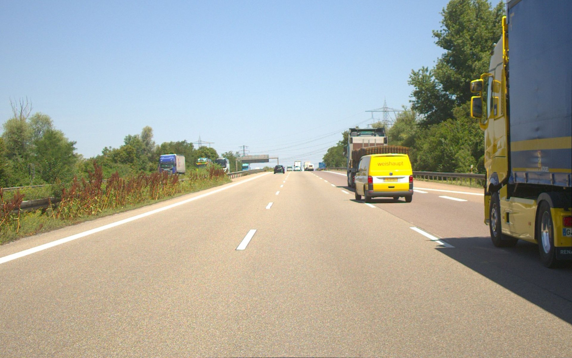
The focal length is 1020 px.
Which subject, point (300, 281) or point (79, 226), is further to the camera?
point (79, 226)

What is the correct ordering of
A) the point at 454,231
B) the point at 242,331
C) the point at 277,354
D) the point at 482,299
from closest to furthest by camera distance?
the point at 277,354 → the point at 242,331 → the point at 482,299 → the point at 454,231

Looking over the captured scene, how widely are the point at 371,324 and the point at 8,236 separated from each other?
13.3 metres

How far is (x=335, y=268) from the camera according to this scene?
14658 mm

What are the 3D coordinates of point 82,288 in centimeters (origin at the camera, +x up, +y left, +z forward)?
(-139, 251, 1270)

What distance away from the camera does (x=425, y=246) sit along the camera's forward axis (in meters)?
18.3

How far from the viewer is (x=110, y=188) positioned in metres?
35.6

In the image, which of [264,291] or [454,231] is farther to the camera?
[454,231]

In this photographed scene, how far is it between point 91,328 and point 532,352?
4.02 meters

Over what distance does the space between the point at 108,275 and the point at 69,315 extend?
3.75m

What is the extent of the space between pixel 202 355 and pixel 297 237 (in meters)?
12.9

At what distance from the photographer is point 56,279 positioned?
13.9 m

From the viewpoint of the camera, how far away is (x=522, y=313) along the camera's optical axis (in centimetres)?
1011

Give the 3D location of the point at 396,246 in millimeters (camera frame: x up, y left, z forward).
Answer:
(-1275, -2037, 18492)

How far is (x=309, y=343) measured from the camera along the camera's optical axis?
8613mm

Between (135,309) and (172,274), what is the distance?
342 cm

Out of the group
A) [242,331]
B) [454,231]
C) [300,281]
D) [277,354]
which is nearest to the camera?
[277,354]

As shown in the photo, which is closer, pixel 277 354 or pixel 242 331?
pixel 277 354

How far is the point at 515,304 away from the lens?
1061cm

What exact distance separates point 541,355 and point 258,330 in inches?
103

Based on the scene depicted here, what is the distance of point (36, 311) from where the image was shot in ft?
35.1

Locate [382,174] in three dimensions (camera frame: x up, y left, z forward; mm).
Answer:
(36, -3726, 38702)

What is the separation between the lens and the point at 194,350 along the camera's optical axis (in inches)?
326
